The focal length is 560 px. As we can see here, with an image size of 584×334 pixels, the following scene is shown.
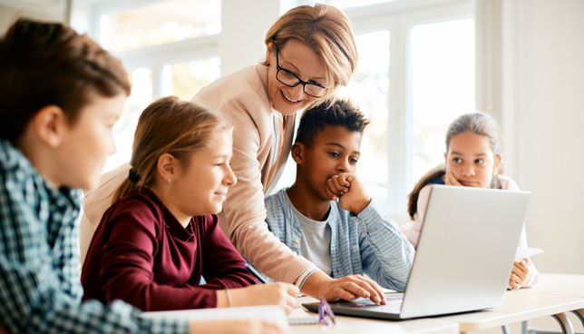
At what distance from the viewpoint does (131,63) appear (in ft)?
17.9

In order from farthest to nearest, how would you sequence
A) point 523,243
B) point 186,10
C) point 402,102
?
point 186,10
point 402,102
point 523,243

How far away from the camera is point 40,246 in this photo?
742 mm

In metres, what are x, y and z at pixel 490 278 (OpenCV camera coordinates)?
(0.43, 0.24, 1.21)

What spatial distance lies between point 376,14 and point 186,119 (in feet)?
10.0

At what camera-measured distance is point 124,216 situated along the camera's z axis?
3.57ft

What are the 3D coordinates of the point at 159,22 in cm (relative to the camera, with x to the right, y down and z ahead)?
(-127, -139, 533)

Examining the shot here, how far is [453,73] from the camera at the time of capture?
3.74m

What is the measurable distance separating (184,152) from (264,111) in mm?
384

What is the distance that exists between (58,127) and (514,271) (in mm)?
1416

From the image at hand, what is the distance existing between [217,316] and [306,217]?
3.39 ft

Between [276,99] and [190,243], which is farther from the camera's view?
[276,99]

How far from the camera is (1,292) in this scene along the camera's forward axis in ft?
2.25

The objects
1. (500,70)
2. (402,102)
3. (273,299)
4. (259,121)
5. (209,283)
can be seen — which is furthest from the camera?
(402,102)

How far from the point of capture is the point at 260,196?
1.46 m

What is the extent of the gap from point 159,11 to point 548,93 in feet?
12.1

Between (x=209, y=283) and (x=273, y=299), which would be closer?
(x=273, y=299)

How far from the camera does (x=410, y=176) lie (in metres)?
3.80

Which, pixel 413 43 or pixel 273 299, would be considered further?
pixel 413 43

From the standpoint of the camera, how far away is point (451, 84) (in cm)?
374

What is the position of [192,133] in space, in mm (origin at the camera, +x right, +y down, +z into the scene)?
(-218, -73, 1224)

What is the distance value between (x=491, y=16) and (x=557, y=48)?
1.29 ft

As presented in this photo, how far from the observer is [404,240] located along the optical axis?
5.46 feet
